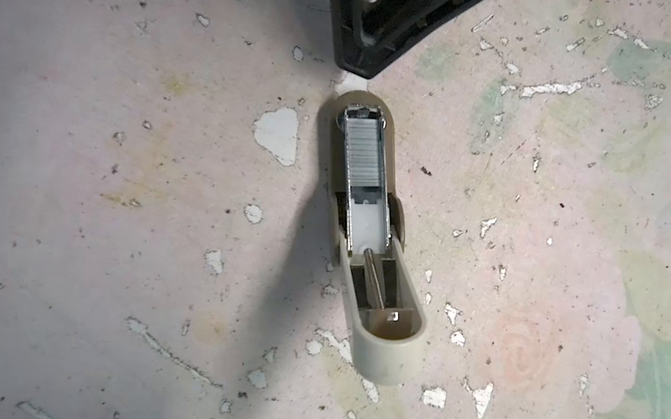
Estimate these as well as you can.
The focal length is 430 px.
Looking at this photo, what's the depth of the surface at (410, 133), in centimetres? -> about 19.1 centimetres
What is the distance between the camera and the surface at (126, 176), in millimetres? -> about 184 millimetres
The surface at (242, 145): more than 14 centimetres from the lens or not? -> yes
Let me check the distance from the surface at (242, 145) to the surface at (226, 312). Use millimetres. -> about 63 millimetres
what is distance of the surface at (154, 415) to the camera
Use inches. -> about 7.0 inches
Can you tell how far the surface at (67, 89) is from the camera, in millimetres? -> about 185 millimetres
